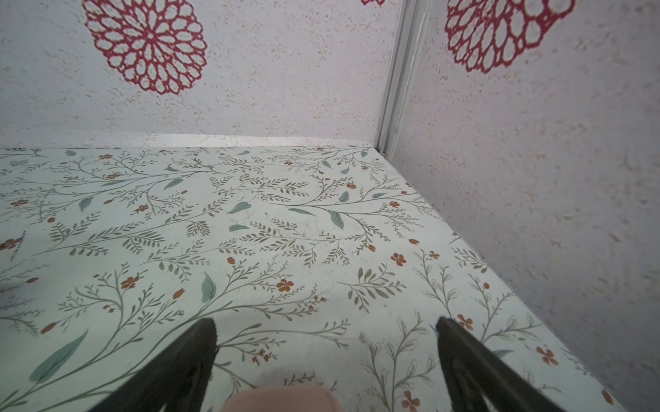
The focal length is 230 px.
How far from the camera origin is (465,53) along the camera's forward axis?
0.355 meters

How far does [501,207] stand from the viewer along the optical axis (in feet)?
1.030

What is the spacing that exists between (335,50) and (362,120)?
15.1 centimetres

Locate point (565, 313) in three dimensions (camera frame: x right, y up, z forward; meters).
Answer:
(0.258, -0.115, 0.250)

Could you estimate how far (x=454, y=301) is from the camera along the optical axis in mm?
224

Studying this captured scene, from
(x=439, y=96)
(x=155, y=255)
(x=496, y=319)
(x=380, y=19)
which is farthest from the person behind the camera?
(x=380, y=19)

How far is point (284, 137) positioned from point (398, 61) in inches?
11.22

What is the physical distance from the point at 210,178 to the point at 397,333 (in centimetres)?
32.4

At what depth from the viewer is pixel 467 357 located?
0.076 meters

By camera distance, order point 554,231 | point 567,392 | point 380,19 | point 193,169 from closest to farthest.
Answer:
point 567,392
point 554,231
point 193,169
point 380,19

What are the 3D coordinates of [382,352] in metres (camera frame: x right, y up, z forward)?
(0.043, -0.112, 0.182)

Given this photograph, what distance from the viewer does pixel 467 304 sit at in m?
0.222

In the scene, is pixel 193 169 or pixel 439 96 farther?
pixel 439 96

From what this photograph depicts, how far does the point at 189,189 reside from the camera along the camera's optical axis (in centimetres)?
33.0

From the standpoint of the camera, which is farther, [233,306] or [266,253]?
[266,253]

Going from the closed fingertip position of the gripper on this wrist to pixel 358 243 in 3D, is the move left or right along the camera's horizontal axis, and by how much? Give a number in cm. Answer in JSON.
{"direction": "right", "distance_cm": 3.7}

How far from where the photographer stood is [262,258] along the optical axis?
245 millimetres

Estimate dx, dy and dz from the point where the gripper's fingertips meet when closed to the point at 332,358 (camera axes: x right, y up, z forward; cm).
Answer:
(0.4, -6.2, 8.1)

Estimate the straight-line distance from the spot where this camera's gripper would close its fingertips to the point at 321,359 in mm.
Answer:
101

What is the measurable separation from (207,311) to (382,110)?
505 mm

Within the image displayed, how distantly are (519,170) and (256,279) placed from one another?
0.334 metres

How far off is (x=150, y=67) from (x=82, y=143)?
0.636 ft

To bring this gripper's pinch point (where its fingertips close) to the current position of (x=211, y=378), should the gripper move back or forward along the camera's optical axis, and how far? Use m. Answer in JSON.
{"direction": "forward", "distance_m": 0.063}

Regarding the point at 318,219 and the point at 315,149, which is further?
the point at 315,149

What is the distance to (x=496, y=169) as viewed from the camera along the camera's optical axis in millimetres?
318

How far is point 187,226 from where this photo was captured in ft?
0.886

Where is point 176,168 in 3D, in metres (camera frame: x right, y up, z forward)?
(-0.246, 0.048, 0.372)
